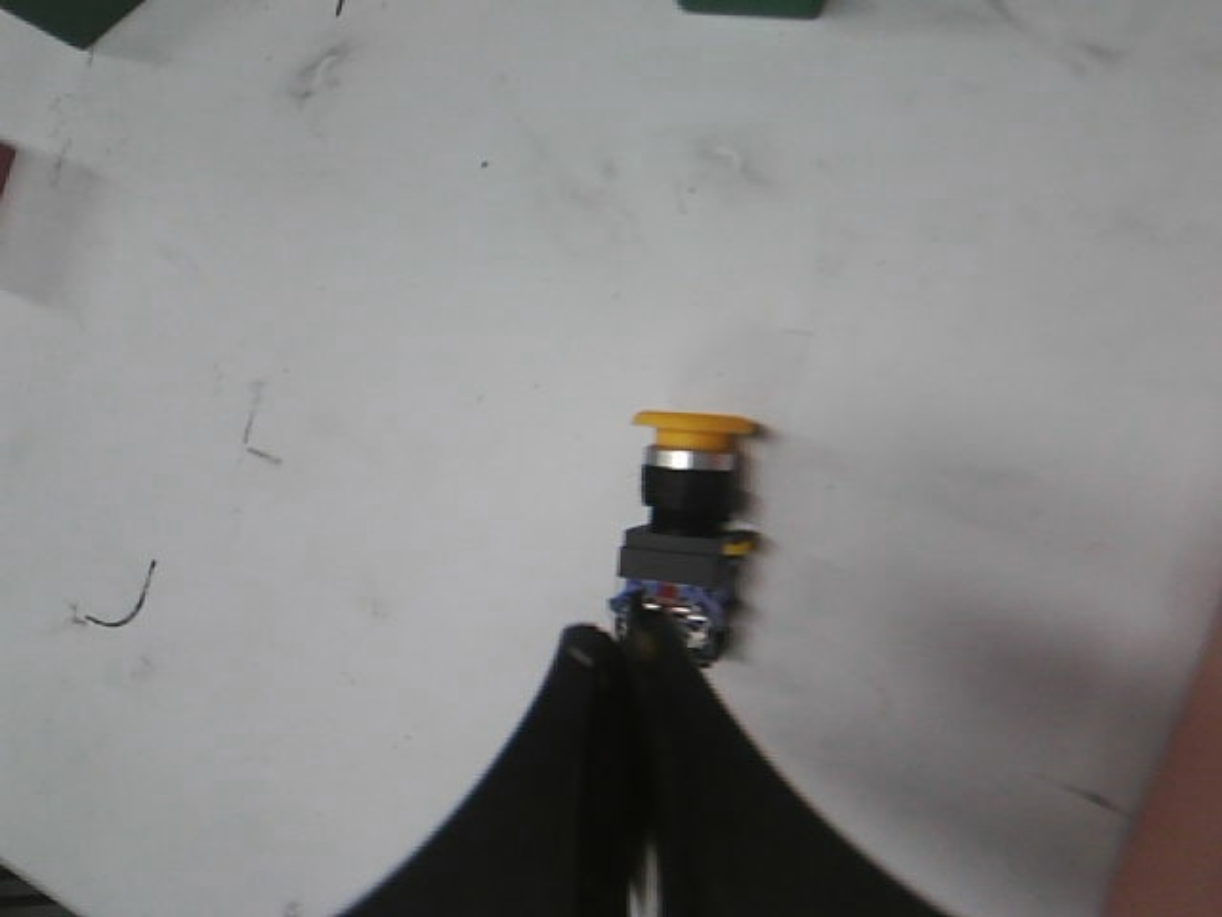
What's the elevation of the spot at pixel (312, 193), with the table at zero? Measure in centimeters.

0.0

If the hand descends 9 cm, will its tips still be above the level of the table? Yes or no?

Yes.

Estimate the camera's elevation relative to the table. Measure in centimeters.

30.8

